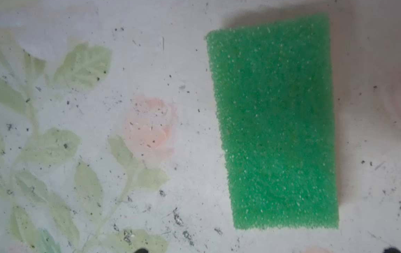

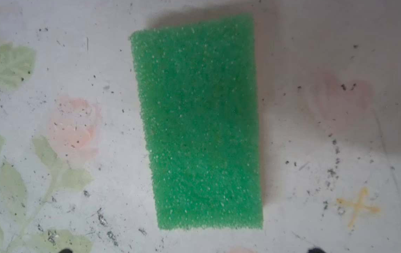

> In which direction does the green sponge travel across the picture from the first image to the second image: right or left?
left
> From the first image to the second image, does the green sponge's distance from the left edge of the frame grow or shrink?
shrink
